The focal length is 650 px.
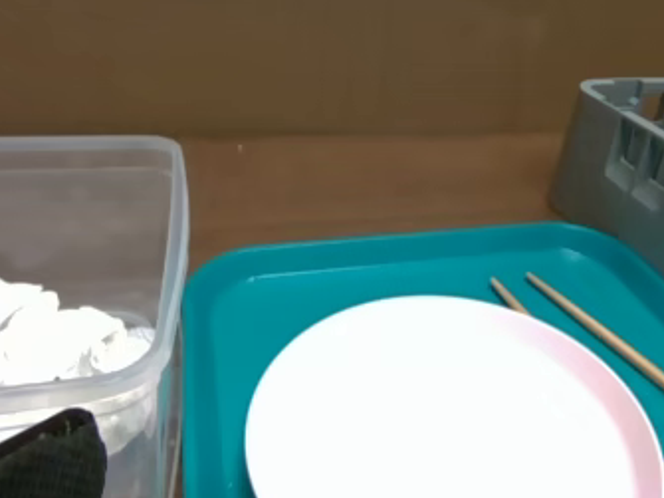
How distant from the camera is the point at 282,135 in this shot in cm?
61.9

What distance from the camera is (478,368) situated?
346 millimetres

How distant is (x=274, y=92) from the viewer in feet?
1.971

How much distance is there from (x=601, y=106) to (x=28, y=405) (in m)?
0.413

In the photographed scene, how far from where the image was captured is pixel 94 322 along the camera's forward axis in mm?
322

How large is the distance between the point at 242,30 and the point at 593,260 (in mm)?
353

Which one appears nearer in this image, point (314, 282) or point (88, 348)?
point (88, 348)

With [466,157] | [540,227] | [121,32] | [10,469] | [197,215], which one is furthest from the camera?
[466,157]

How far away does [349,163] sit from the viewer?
57.4 cm

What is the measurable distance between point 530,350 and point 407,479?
106mm

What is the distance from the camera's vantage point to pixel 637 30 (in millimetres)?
615

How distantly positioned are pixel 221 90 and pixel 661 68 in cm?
45.5

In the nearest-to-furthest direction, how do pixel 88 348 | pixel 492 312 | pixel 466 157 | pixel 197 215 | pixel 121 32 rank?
pixel 88 348 → pixel 492 312 → pixel 197 215 → pixel 121 32 → pixel 466 157

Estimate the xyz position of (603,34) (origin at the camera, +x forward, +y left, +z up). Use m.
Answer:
(0.611, -0.274, 0.216)

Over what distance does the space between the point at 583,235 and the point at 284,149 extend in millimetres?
278

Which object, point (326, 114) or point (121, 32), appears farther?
point (326, 114)

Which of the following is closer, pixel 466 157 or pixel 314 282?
pixel 314 282

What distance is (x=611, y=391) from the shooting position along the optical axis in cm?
31.2

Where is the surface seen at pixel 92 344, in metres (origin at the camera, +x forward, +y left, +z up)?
(0.315, 0.109, -0.043)

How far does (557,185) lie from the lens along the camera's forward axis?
0.514 meters

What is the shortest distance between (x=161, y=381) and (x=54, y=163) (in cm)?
17.6

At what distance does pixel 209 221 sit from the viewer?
0.482 m

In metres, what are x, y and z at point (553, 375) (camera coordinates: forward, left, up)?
(0.335, -0.119, -0.068)
